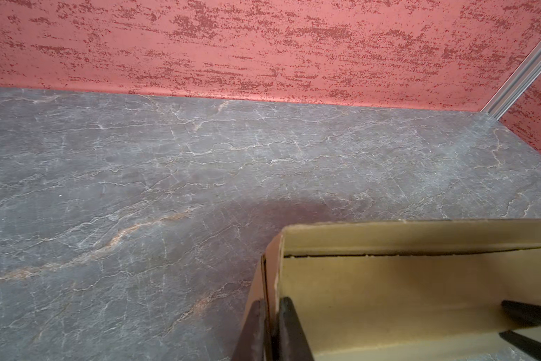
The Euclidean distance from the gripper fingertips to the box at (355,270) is 4.6 cm.
